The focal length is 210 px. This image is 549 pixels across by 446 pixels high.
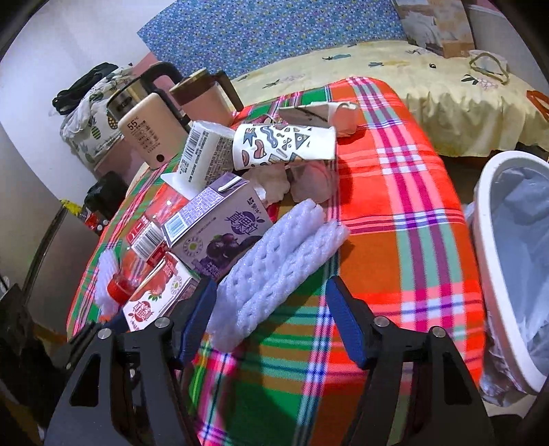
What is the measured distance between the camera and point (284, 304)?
0.427 ft

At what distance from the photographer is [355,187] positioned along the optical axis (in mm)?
160

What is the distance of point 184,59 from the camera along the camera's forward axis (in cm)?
102.6

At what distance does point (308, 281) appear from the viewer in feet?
0.434

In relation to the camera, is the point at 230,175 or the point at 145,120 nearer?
the point at 230,175

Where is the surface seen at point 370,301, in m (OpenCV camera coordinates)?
(0.060, 0.043, 0.108)

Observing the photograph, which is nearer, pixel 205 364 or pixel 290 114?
pixel 205 364

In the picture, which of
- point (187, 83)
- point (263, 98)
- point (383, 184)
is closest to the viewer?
point (383, 184)

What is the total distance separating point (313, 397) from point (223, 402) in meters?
0.058

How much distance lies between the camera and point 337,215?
6.01 inches

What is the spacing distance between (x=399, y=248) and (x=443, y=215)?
0.044 metres

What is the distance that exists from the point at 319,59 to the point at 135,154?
1.147m

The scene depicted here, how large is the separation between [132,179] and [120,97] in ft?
2.916

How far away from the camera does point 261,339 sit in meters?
0.120

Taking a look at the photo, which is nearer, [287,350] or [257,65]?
[287,350]

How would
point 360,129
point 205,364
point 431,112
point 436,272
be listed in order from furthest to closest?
point 431,112
point 360,129
point 205,364
point 436,272

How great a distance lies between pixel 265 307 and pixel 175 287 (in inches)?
2.58

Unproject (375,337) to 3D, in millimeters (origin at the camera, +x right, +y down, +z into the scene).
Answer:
(43, 43, 67)

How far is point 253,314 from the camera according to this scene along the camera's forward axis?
4.41 inches

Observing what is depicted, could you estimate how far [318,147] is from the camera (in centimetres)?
13.2

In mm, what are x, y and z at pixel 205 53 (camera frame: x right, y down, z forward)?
(-414, -1156, 1000)

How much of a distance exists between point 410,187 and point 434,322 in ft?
0.336

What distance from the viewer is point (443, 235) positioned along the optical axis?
0.104 metres
